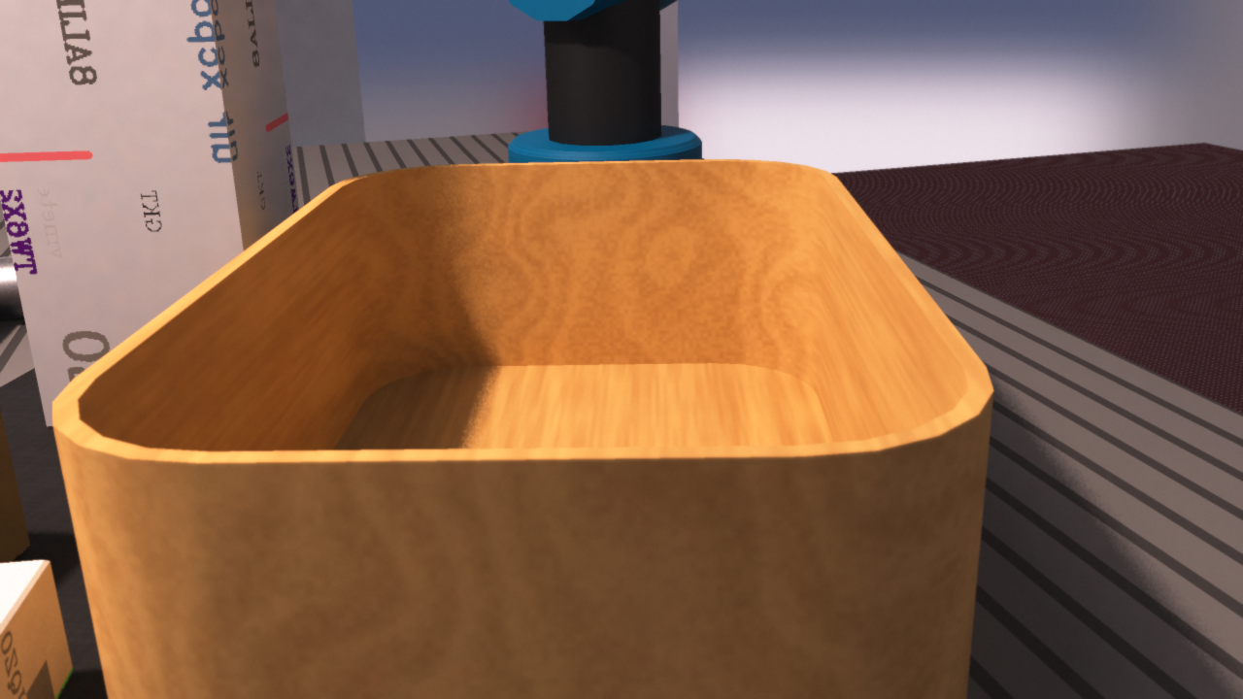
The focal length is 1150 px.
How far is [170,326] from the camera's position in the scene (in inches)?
9.13

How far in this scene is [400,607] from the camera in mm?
173

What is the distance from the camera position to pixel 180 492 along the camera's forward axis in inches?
6.64

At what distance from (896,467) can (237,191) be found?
253 mm

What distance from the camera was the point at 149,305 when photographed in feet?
1.191

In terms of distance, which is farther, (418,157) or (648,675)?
(418,157)

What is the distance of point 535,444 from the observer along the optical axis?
1.138ft

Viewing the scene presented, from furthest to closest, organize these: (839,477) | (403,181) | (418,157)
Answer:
(418,157) > (403,181) > (839,477)

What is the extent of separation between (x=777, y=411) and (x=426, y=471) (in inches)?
8.48

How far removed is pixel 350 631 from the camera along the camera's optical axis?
17.5cm

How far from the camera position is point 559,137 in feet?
2.229

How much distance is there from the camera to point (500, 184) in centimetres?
39.1

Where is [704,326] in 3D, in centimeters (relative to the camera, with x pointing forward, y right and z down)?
(40.5, 2.9, -0.8)

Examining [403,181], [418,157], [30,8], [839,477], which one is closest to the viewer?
[839,477]

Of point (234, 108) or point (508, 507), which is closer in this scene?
point (508, 507)

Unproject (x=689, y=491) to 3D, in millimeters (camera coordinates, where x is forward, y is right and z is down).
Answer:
(166, 10, 20)

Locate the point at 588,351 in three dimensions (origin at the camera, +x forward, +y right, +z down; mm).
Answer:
(410, -12, 1)

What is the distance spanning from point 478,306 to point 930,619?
252 millimetres

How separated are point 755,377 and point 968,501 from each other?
216 mm

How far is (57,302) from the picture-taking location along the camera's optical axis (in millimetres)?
361

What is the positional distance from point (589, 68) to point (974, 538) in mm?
510

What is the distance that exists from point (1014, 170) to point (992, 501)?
5.254 metres
